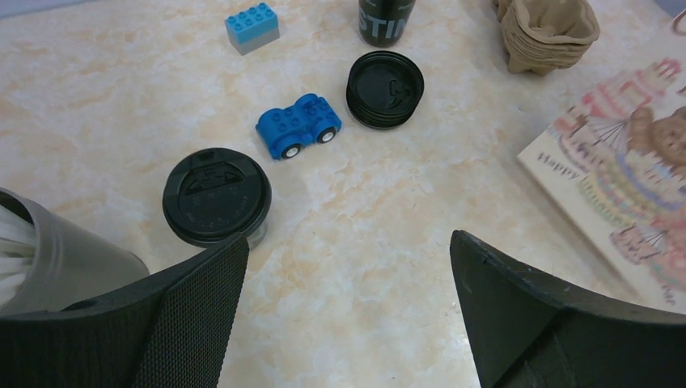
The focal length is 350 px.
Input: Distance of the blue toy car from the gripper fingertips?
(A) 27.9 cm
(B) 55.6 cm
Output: (A) 27.9 cm
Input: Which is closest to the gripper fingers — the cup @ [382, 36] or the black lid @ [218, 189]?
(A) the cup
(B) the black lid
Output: (B) the black lid
